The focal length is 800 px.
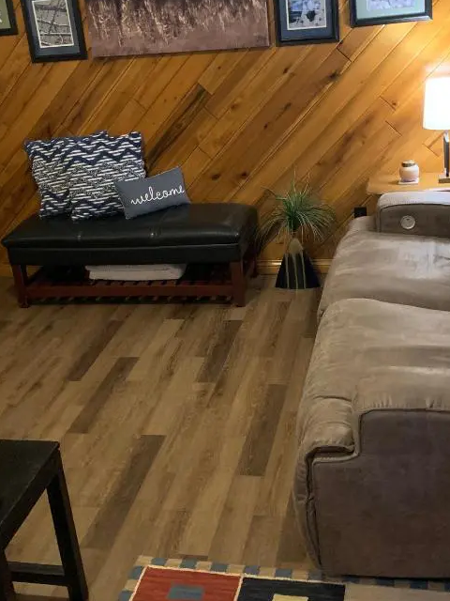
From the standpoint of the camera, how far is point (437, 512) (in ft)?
7.05

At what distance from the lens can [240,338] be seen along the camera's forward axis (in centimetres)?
385

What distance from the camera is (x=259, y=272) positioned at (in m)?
4.62

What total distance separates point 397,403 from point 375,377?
0.12 meters

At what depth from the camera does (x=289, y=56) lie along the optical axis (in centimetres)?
421

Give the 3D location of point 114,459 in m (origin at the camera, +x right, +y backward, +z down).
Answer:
(-0.41, -3.00, 0.59)

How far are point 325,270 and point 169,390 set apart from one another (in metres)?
1.47

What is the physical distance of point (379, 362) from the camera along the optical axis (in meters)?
2.46

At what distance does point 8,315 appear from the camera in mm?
4440

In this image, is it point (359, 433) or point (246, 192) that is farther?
point (246, 192)

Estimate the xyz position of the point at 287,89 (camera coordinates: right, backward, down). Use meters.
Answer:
(0.34, -4.27, -1.14)

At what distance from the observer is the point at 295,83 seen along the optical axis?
425 cm

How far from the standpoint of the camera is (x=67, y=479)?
2.91 metres

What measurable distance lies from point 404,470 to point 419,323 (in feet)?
2.53

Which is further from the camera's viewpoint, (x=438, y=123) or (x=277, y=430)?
(x=438, y=123)

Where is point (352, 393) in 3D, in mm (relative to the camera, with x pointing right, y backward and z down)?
(372, -2328, 270)

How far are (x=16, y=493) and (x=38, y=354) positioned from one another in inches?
77.9

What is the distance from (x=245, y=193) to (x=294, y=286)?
2.07ft

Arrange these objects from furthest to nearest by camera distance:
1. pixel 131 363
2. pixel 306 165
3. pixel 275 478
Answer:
pixel 306 165 → pixel 131 363 → pixel 275 478

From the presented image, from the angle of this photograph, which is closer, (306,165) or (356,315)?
(356,315)

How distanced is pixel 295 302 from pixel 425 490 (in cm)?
212

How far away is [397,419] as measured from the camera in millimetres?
2055

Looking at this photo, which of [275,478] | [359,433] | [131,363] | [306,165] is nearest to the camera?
[359,433]
